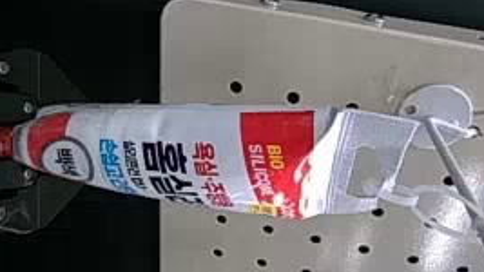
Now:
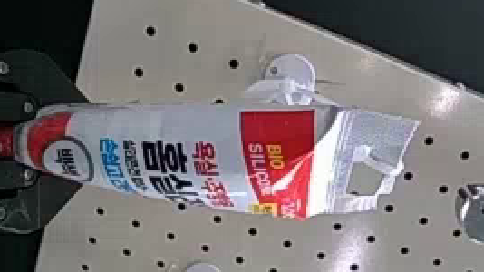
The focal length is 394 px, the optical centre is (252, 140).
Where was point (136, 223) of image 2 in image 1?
out of view
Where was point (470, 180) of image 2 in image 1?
out of view
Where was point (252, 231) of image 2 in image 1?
out of view
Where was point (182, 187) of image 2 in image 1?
on the gripper
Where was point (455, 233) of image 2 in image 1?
out of view
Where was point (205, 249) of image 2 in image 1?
out of view
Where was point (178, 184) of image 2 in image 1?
on the gripper
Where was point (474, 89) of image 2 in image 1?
out of view
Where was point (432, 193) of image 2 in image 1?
out of view
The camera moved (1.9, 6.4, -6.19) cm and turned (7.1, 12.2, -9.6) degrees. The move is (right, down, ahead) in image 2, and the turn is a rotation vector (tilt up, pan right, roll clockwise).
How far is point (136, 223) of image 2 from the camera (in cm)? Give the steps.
Match in image 1: out of view, so can't triangulate
Depth by eye ≈ 30.7 cm
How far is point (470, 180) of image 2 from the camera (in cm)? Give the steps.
Match in image 1: out of view, so can't triangulate
Depth by eye ≈ 28.1 cm
